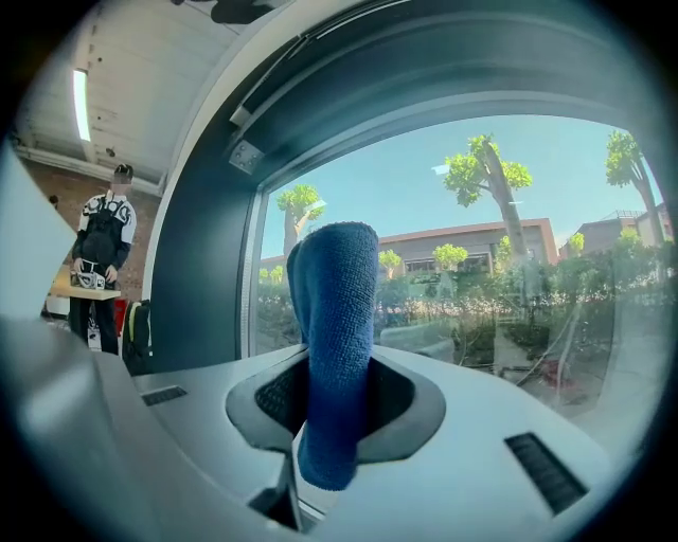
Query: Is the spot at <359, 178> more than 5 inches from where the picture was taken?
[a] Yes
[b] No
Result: [a] Yes
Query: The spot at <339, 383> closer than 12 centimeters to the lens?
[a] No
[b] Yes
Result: [b] Yes
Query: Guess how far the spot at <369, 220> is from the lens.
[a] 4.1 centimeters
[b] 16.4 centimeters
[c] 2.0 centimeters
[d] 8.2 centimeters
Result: [b] 16.4 centimeters
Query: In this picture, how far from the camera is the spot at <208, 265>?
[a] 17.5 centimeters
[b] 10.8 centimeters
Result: [a] 17.5 centimeters
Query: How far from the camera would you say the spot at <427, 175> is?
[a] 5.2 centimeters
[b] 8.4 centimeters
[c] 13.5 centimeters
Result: [c] 13.5 centimeters
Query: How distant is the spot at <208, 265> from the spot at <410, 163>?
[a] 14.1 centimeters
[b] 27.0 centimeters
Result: [b] 27.0 centimeters
